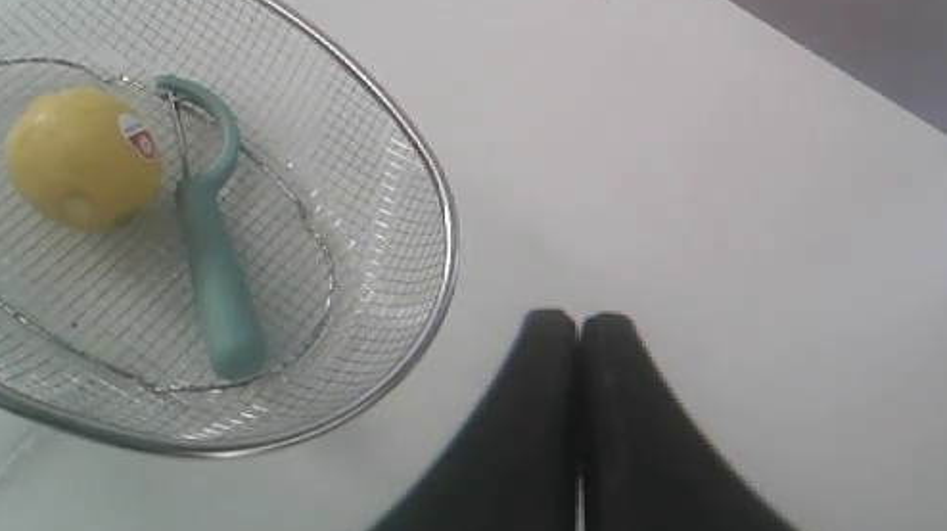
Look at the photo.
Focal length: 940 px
**If the image were flipped horizontally, which would be further left, the teal-handled peeler or the lemon?**
the teal-handled peeler

**Suppose a haze effect is added that grows stronger toward the top of the picture; which of the lemon or the teal-handled peeler looks hazier?**
the lemon

**Would the lemon be cut away before the middle if you cropped the photo bit by bit from its left side?**
yes

**In the picture, is moving to the teal-handled peeler from the centre a move towards or away from the left edge?**
towards

